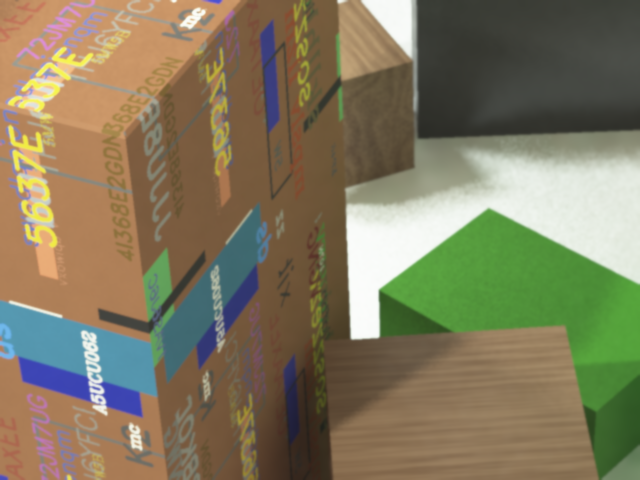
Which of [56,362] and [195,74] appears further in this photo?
[56,362]

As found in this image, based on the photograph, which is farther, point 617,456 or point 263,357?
point 617,456

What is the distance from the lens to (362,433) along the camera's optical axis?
0.459 m

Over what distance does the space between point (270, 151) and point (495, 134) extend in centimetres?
22.2

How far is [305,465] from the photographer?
503mm

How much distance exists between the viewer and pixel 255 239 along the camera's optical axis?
17.23 inches

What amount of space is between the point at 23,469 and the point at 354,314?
0.159 metres

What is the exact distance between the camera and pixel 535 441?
45.5cm

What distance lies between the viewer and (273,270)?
0.452 meters

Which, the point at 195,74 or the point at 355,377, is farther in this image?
the point at 355,377

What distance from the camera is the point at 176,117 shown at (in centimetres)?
38.7

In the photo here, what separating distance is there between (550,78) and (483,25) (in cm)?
3.0

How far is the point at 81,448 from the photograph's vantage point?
43.1 cm

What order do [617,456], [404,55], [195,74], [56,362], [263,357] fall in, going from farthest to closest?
[404,55], [617,456], [263,357], [56,362], [195,74]

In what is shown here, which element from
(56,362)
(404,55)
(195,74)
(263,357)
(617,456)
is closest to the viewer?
(195,74)

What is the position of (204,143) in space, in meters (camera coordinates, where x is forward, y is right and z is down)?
(0.401, -0.023, -0.019)

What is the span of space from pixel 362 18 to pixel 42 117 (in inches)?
10.47

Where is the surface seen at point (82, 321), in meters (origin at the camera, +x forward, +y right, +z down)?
(0.405, -0.048, 0.016)

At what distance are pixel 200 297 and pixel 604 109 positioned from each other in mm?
256

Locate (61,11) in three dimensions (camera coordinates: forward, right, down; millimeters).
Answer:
(402, -52, -46)

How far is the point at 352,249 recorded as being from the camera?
0.604 meters

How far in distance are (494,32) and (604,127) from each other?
2.05 inches

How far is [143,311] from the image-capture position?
15.56 inches
